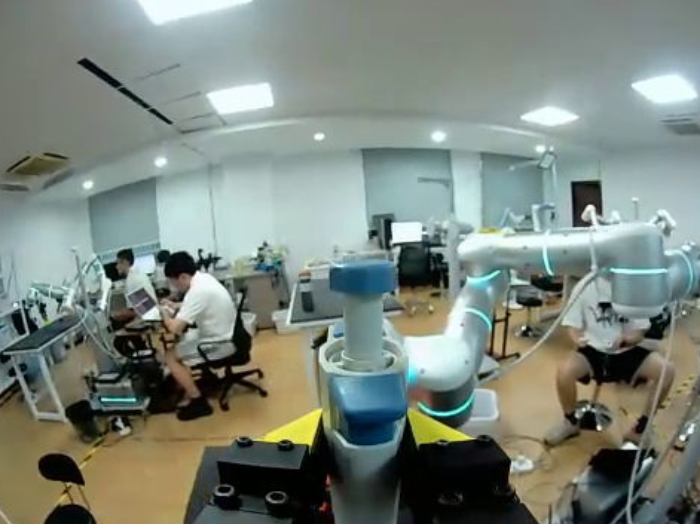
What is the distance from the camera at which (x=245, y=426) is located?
1926mm

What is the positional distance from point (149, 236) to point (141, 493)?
4.675 m

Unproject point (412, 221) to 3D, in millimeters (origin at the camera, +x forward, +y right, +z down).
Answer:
(5475, 1093, -717)

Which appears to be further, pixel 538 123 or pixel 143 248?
pixel 143 248

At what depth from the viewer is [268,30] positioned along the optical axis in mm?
1622

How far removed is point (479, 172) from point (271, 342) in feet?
15.743

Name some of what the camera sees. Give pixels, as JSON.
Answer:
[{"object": "pipette", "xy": [363, 368]}]

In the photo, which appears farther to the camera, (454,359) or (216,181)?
(216,181)

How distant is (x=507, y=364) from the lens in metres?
2.458

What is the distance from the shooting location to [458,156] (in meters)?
5.470

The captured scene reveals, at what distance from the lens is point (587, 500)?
2.134ft

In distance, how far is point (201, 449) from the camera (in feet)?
5.395

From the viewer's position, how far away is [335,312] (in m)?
1.926

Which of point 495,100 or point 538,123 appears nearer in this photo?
point 495,100

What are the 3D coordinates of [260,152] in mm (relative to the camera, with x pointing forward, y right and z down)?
(4753, -1434, -1796)

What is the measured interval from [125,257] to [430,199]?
482.4cm

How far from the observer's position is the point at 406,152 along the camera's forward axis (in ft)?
17.463

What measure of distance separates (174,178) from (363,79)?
372.3 cm
